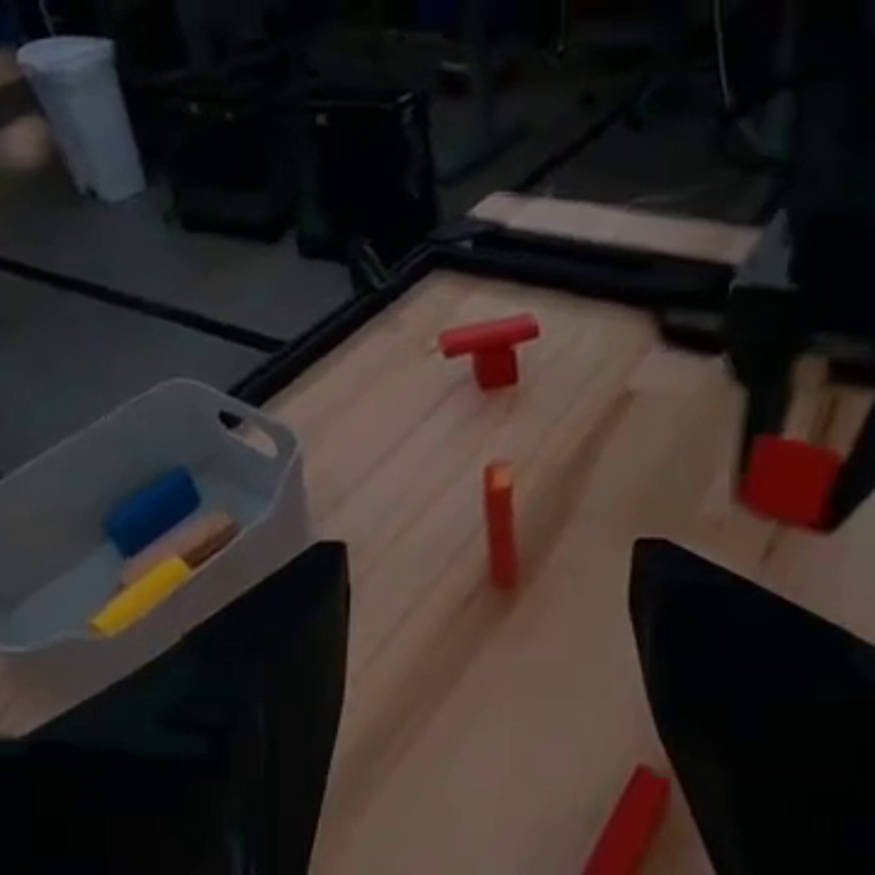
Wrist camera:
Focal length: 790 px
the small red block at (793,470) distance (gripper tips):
0.247 m
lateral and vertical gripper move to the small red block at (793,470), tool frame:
right: 0.137 m and down: 0.061 m
